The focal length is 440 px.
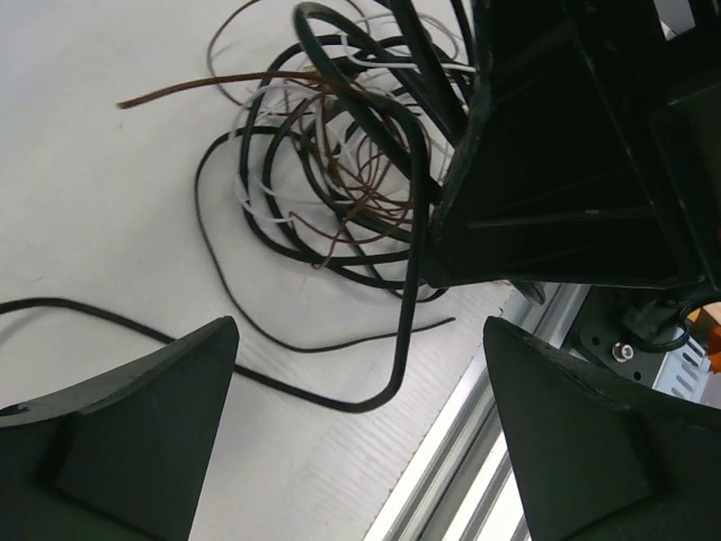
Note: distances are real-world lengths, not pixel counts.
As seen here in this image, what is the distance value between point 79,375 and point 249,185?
140 millimetres

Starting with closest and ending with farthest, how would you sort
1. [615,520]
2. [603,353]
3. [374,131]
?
[615,520], [374,131], [603,353]

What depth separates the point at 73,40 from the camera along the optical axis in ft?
0.864

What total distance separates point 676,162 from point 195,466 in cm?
12.6

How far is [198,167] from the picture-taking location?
0.265 metres

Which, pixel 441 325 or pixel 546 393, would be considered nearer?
pixel 546 393

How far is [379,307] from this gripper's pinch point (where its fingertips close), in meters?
0.129

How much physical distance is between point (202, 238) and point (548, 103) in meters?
0.214

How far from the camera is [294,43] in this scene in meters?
0.305

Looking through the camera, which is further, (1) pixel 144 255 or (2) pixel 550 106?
(1) pixel 144 255

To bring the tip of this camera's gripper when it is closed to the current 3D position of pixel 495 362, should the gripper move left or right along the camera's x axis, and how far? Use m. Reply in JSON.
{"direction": "right", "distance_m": 0.043}

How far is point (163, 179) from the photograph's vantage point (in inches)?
10.20

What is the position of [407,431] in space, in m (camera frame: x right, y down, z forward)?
(0.026, 0.092, 0.266)

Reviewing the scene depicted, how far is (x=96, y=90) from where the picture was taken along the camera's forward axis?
0.852ft

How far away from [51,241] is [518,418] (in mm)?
247

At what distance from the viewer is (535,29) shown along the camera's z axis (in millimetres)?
76

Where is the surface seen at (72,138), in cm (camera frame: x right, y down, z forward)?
(-16.6, -8.0, 25.0)

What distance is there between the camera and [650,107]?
0.074 metres

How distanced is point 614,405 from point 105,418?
0.289ft

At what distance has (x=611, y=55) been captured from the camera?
71 mm

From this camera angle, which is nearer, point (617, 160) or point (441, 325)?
point (617, 160)

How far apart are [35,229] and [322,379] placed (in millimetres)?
176

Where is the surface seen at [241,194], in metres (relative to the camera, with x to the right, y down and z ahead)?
(-0.074, -0.051, 0.270)

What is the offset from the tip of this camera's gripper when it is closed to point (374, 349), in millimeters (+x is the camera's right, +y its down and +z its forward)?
(9, 27, 122)

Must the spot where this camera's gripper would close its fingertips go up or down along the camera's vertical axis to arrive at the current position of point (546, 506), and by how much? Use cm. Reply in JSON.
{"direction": "down", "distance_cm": 3.4}

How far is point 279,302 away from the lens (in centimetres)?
26.1

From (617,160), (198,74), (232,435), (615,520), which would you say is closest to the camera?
(615,520)
